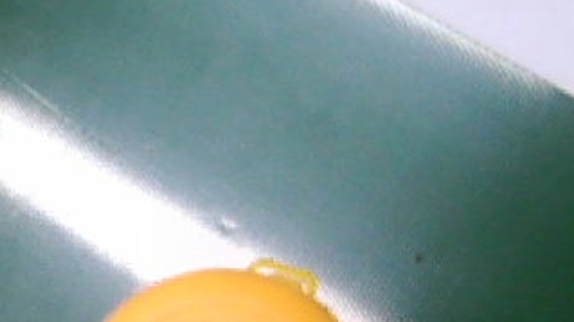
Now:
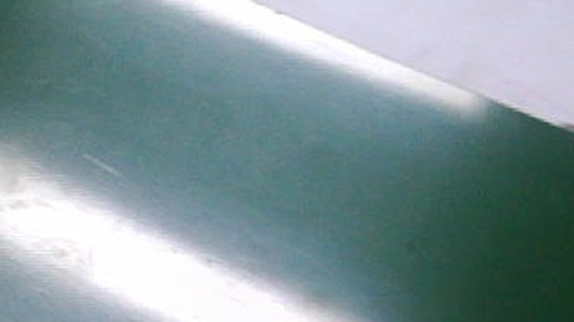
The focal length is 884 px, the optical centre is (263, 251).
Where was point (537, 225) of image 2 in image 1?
out of view
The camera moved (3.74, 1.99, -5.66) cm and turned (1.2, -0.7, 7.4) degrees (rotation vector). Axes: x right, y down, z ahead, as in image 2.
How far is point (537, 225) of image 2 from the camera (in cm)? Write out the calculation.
Match in image 1: out of view, so can't triangulate
Depth by eye ≈ 22.5 cm
